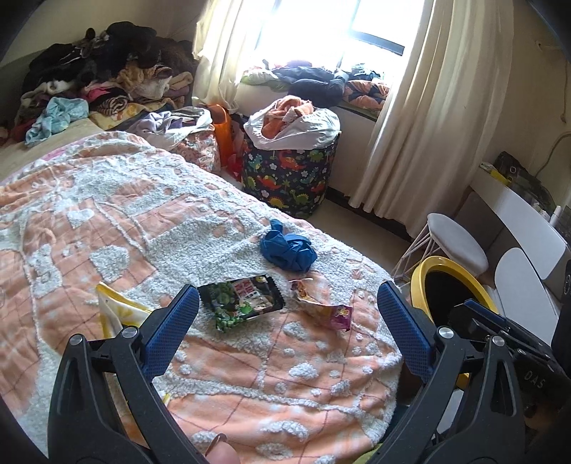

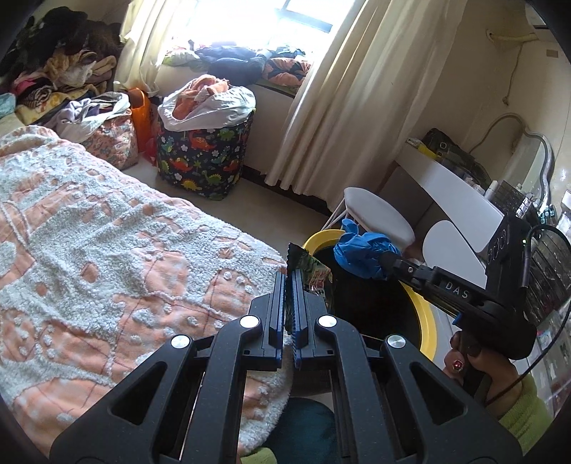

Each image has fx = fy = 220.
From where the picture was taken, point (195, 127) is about 0.854 meters away.
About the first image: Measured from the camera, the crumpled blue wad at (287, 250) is 0.265 meters away.
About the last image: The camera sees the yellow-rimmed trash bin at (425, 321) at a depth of 0.292 meters.
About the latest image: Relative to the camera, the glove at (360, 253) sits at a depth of 0.218 meters.
